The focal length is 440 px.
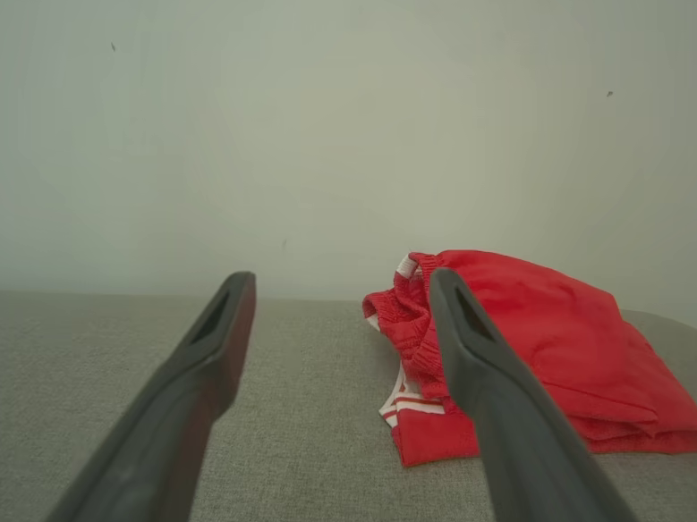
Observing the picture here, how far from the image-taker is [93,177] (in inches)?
20.69

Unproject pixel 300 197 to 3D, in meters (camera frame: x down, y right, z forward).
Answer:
(-0.074, -0.056, 0.515)

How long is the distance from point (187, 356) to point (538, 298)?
265mm

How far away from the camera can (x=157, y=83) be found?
0.48 m

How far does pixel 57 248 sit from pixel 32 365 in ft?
1.02

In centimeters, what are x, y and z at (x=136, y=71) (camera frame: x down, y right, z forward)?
(-20.5, -22.9, 47.9)

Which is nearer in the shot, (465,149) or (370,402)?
(370,402)

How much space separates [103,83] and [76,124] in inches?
2.36

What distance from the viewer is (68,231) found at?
21.76 inches

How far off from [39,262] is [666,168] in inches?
30.04

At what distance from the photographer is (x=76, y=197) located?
53.6 centimetres

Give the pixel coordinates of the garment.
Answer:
(554, 355)

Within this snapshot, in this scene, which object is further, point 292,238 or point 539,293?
point 292,238

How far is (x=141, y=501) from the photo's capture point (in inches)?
2.23

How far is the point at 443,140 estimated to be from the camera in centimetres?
47.8

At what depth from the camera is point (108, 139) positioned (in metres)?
0.51

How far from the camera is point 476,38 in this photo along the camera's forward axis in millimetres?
439

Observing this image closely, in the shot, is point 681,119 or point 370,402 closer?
point 370,402
